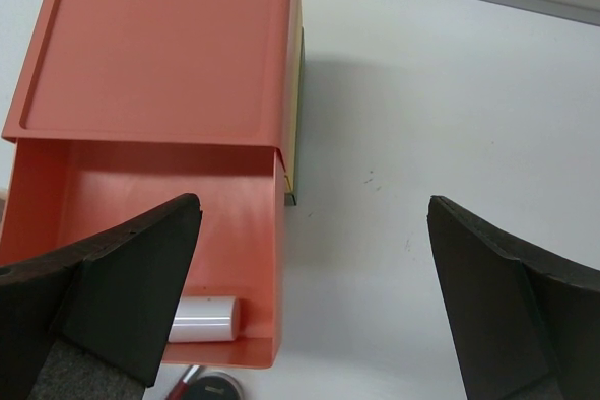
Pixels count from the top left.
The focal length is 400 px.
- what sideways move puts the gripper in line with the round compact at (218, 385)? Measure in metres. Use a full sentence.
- Seen from the wrist camera, the round compact at (218, 385) is offset from the fingertips by 0.102 metres to the left.
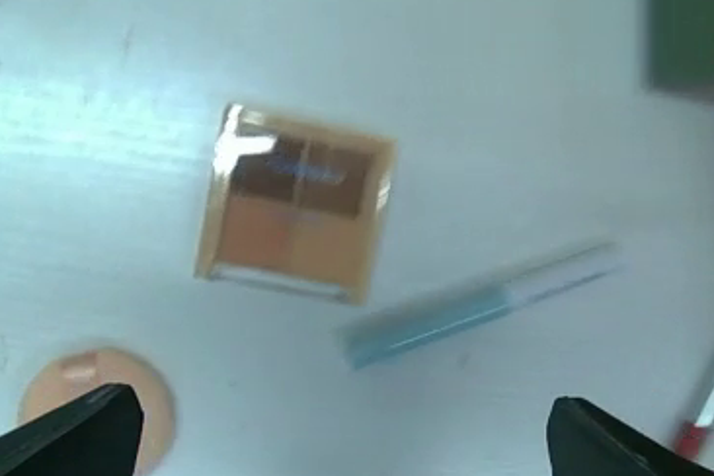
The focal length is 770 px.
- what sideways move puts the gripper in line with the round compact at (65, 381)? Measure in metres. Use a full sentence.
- Seen from the wrist camera, the round compact at (65, 381) is offset from the fingertips by 0.113 metres to the left.
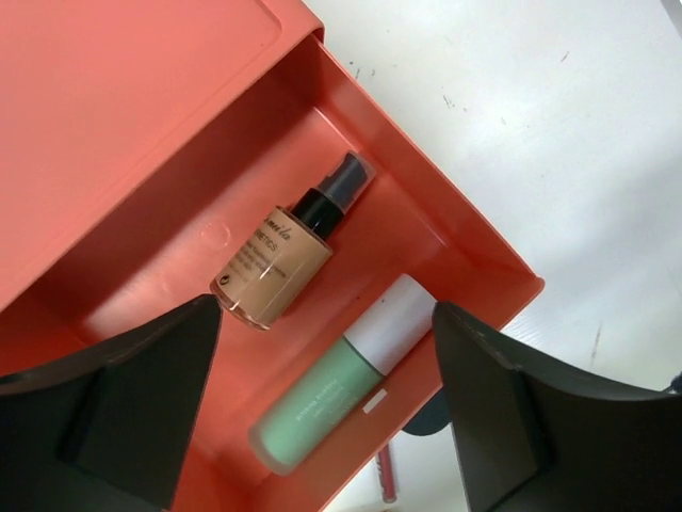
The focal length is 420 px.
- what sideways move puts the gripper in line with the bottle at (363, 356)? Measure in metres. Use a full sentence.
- Seen from the wrist camera, the bottle at (363, 356) is offset from the fingertips by 0.017 metres to the right.
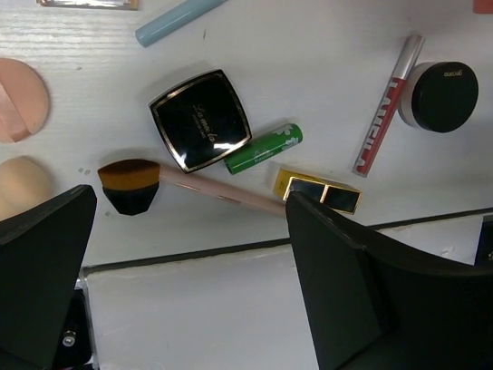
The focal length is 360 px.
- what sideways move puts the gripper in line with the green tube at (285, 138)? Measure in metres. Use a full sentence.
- Seen from the wrist camera, the green tube at (285, 138) is offset from the fingertips by 0.072 metres to the right.
